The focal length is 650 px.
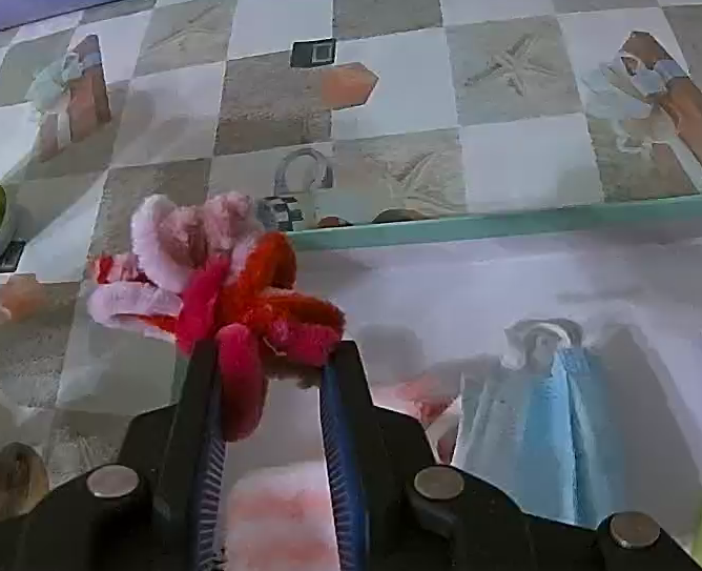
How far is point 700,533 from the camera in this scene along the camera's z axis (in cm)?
19.5

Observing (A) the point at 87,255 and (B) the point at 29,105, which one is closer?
(A) the point at 87,255

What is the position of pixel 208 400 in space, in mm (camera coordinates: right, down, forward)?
(-22, 18, 99)

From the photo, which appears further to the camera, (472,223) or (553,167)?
(553,167)

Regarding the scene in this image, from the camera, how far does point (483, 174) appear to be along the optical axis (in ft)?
0.91

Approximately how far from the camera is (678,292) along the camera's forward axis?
0.23m

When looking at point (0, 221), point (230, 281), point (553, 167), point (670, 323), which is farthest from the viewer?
point (0, 221)

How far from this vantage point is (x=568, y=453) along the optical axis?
182 mm

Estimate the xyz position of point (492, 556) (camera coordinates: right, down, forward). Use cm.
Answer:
(1.7, 3.2, 6.9)

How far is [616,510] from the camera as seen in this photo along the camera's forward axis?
0.571 ft

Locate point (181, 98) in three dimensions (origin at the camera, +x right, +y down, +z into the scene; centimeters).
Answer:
(-9.2, -10.2, 33.4)

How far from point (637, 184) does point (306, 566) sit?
201 millimetres

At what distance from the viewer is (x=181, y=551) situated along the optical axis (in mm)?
72

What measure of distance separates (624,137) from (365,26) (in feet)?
0.49

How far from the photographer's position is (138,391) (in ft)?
0.86

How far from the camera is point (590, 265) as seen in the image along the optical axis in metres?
0.25

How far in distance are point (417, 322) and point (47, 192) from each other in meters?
0.21

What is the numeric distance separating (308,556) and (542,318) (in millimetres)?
124

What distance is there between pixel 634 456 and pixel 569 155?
0.13 meters

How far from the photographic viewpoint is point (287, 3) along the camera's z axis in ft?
1.15

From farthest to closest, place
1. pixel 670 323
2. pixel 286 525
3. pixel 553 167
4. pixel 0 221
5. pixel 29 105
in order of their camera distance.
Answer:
pixel 29 105 → pixel 0 221 → pixel 553 167 → pixel 670 323 → pixel 286 525

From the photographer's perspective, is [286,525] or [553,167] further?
[553,167]

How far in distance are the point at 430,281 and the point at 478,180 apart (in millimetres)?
53
